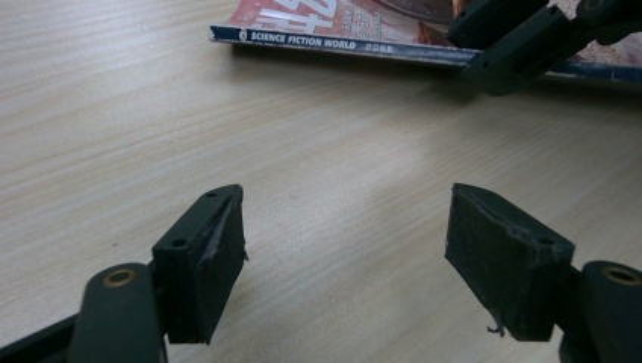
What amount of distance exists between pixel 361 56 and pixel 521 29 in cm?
7.7

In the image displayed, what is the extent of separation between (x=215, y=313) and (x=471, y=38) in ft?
0.55

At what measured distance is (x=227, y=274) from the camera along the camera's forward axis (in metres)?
0.08

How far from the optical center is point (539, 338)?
68 millimetres

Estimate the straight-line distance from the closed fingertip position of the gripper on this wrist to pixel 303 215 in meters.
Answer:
0.02

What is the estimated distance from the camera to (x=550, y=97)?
189 millimetres

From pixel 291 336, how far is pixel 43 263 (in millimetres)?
84

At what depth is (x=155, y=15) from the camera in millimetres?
174

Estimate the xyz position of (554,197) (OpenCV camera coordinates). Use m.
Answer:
(0.109, 0.008, 0.151)

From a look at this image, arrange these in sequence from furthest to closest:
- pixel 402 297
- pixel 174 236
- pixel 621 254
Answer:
pixel 621 254, pixel 402 297, pixel 174 236

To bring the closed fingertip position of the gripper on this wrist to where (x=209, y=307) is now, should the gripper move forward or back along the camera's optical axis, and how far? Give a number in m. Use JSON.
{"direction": "back", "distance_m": 0.043}

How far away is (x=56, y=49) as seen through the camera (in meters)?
0.15

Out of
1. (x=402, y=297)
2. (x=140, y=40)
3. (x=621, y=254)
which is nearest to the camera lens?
(x=402, y=297)

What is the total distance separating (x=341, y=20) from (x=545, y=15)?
0.330 ft

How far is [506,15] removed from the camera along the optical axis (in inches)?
6.00

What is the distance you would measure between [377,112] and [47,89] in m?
0.15

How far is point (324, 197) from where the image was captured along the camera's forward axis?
0.13m

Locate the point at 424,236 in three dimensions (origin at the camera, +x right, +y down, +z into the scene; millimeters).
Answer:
(42, 23, 132)

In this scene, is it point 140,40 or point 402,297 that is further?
point 140,40

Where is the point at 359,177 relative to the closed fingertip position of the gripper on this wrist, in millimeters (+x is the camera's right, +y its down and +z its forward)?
(7, -8, 29)

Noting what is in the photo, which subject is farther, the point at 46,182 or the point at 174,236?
the point at 46,182

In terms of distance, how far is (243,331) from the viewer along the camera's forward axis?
0.10 m

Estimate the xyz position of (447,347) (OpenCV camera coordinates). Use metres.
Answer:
(0.044, 0.057, 0.111)

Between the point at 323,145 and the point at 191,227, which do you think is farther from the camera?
the point at 323,145

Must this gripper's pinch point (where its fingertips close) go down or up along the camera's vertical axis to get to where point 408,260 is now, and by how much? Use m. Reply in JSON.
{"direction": "down", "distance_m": 0.024}

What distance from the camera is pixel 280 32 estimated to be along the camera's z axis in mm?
162
